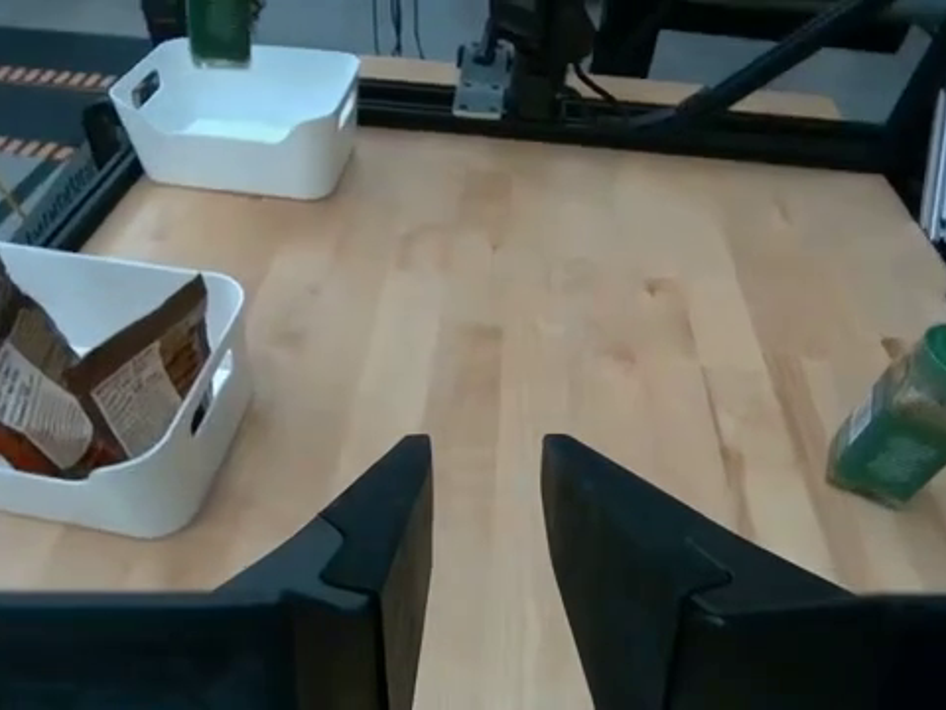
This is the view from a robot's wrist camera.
Input: On the horizontal interval spanning the centers of the packet at (133, 377) and the green-lidded jar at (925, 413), which end, right or left, is the green-lidded jar at?
A) right
B) left
Output: A
Input: Is the packet at (133, 377) lost if only the left half of the frame is kept?
A) no
B) yes
Output: A
Input: Which way should the green-lidded jar slide to reach the nearer side edge of the photo, right or left?
A) right
B) left
Output: A
